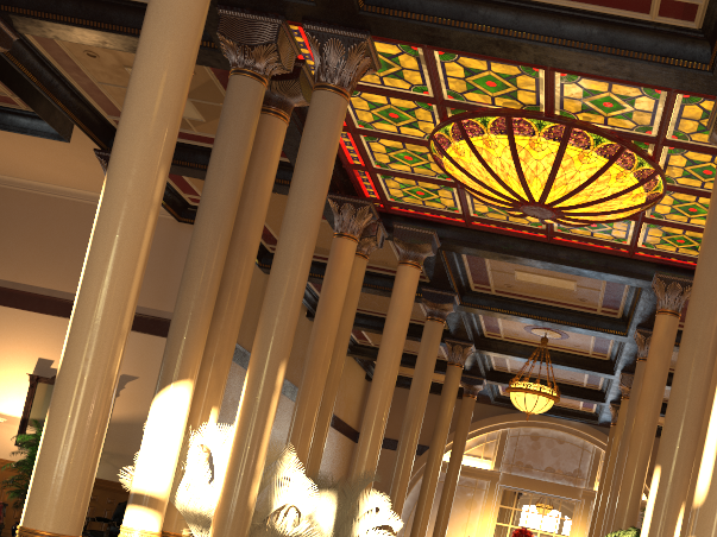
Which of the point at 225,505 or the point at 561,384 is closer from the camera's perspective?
the point at 225,505

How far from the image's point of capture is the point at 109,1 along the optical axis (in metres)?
12.1

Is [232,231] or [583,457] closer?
[232,231]

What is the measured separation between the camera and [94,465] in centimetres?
651

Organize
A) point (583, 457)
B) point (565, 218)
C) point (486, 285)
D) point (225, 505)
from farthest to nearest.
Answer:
point (583, 457), point (486, 285), point (565, 218), point (225, 505)

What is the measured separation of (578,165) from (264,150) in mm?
3465

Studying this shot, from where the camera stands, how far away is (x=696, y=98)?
10545mm

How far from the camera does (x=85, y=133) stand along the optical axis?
1563cm

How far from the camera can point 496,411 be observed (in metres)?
31.3

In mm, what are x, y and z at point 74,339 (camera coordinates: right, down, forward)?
(-1692, 448, 6588)

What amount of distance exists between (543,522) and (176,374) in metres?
22.1

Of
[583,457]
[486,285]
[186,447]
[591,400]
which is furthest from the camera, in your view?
[583,457]

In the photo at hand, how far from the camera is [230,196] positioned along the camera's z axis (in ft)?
34.5

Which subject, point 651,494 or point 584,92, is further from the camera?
point 584,92

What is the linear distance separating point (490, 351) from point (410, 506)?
9212 millimetres

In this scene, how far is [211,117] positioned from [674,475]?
8312mm

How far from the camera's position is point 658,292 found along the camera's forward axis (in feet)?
49.6

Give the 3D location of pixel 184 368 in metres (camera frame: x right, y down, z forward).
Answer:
(-1.62, 0.96, 10.08)

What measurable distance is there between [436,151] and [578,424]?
19.0 meters

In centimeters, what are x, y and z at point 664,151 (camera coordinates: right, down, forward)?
(342, -134, 1189)

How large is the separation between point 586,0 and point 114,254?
4.99 m

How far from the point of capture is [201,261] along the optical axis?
33.9ft

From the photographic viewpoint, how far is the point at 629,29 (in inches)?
379
